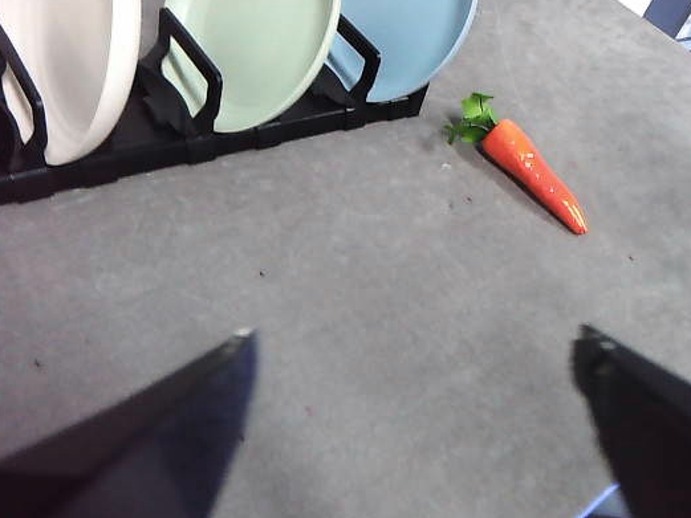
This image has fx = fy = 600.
Question: Q: how far are the fingertips from the rack at column 157, row 135? [m]
Answer: 0.424 meters

